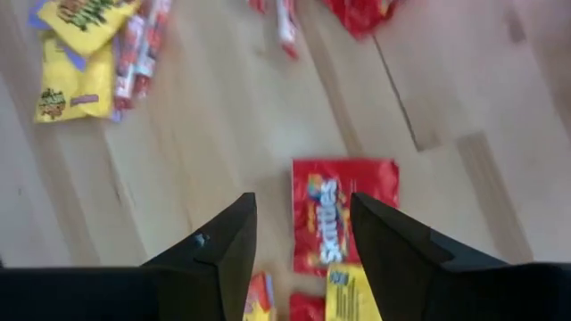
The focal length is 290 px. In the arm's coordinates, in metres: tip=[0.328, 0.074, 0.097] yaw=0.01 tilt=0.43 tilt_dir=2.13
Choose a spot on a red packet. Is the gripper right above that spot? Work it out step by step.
Red packet: pixel (327, 178)
Where the gripper would land: (331, 186)
Offset right in the picture ≈ -0.003 m
Offset up in the picture ≈ 0.005 m
Picture right, in the arm's axes = (cos(yaw), sin(yaw)) = (cos(0.01), sin(0.01)) = (1.000, 0.010)
Picture up, in the arm's axes = (-sin(yaw), cos(yaw)) = (-0.010, 1.000)
Move = offset right × picture right + offset up × picture up = -0.003 × (1.000, 0.010) + 0.005 × (-0.010, 1.000) = (-0.003, 0.005) m
Target = tip + move = (0.328, 0.074) + (-0.003, 0.005) = (0.325, 0.079) m
Length of the move = √((-0.003)² + 0.005²) = 0.006 m
Lined up (within 0.02 m)? 0.006 < 0.02, so yes
